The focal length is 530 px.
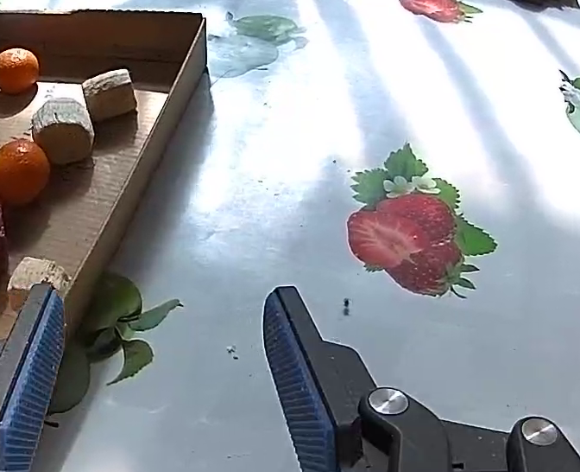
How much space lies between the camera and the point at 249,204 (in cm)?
26.4

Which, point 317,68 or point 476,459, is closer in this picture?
point 476,459

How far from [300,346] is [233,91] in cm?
25.4

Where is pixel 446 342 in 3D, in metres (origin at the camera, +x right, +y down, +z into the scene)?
(0.068, 0.046, 0.218)

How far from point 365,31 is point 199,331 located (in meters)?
0.268

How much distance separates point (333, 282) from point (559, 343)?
0.363 feet

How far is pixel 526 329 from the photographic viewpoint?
221 millimetres

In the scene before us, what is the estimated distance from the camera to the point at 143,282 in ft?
0.758

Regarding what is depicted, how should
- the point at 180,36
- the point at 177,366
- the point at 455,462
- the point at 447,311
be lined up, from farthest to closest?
1. the point at 180,36
2. the point at 447,311
3. the point at 177,366
4. the point at 455,462

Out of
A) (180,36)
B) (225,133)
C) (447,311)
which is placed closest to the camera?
(447,311)

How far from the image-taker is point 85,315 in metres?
0.218

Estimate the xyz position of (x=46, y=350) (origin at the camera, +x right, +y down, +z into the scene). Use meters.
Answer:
(-0.047, 0.024, 0.097)

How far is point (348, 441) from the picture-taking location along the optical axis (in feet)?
0.262

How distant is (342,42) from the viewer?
0.366 metres

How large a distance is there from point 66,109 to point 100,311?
0.115 m

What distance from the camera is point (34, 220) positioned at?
247 millimetres

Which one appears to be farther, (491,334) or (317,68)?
(317,68)

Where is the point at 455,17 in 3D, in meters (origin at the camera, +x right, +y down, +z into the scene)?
(0.145, -0.171, 0.399)

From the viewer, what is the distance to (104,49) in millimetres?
341

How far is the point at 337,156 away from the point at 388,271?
0.078 meters

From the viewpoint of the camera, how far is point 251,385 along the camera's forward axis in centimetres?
20.3

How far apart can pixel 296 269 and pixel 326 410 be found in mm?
156

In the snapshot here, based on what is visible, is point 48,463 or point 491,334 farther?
point 491,334
